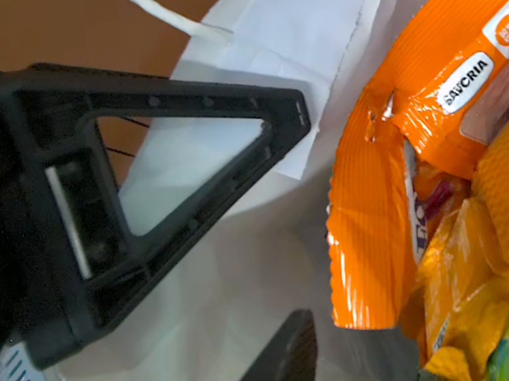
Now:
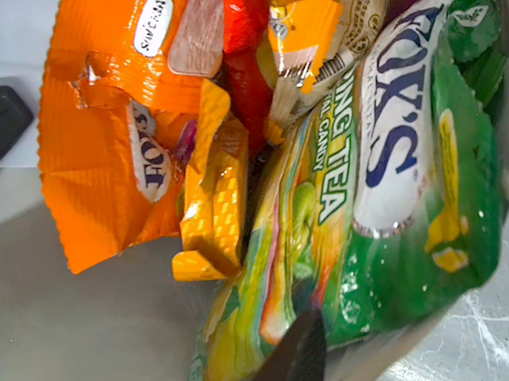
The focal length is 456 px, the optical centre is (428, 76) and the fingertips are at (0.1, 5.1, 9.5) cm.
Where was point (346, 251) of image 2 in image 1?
out of view
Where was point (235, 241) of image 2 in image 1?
[491, 347]
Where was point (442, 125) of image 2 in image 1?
out of view
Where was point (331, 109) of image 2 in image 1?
out of view
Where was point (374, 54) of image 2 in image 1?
out of view
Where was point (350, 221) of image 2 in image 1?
out of view
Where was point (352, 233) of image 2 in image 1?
out of view
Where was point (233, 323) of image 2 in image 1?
out of view
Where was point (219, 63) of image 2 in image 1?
[497, 137]
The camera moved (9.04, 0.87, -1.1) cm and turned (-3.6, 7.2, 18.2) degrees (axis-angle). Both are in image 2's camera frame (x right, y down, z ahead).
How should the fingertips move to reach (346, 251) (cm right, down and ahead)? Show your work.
In image 1: out of view, so can't triangulate
Depth by eye ≈ 11.9 cm
Right of the camera ≈ -2.1 cm
Down from the camera ≈ 4.3 cm
From the fingertips = (right, down, depth) − fingertips = (-2.1, 4.3, 11.9) − (0.1, 5.1, 9.5) = (-2.2, -0.8, 2.4) cm
Between the fingers? no
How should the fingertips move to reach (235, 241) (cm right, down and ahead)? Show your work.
In image 1: (491, 347)
Lens distortion: small
Corrected for the turn = (491, 347) rotated by (3.6, -7.2, -18.2) degrees = (506, 283)
Disparity in x = 506 − 235 = 271 px
Pixels from centre = 506 − 428 = 78 px
Depth = (focal length × move right − pixels from centre × move ahead) ÷ disparity = (456 × 9.04 − 78 × (-1.1)) ÷ 271 = (4122.24 − (-85.8)) ÷ 271 = 4208.04 ÷ 271 = 15.5 cm
Right of the camera ≈ -6.6 cm
Down from the camera ≈ 5.2 cm
From the fingertips = (right, down, depth) − fingertips = (-6.6, 5.2, 15.5) − (0.1, 5.1, 9.5) = (-6.7, 0.1, 6.0) cm
Between the fingers? no
